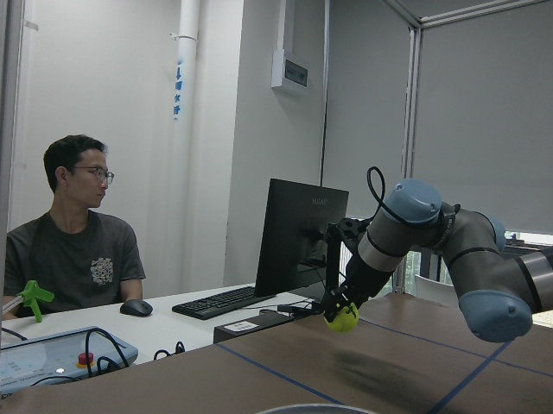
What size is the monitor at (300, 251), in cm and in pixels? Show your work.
Actual size ≈ 31.6 cm
Edge pixels: (295, 289), (310, 185)
Size in the image = √((310 - 295)² + (289 - 185)²) = 105 px
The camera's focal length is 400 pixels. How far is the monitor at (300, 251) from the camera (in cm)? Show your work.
Depth = focal length × actual size / size in the image = 400 × 31.6 / 105 = 120.4 cm
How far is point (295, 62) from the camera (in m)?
2.71
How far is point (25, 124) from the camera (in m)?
2.03
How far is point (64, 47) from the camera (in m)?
2.15
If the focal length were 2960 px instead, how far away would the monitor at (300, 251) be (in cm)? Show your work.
Depth = focal length × actual size / size in the image = 2960 × 31.6 / 105 = 890.8 cm
